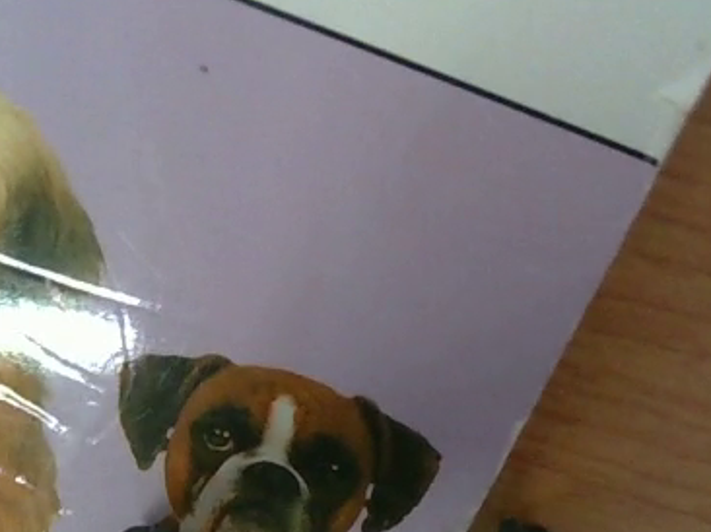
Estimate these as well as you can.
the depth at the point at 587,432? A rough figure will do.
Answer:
Approximately 9cm.
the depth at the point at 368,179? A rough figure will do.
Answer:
Approximately 8cm.
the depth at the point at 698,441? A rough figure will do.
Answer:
Approximately 9cm.
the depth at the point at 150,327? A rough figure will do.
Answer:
Approximately 9cm.
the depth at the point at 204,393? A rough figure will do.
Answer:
Approximately 9cm.
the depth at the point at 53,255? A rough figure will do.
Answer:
Approximately 9cm.
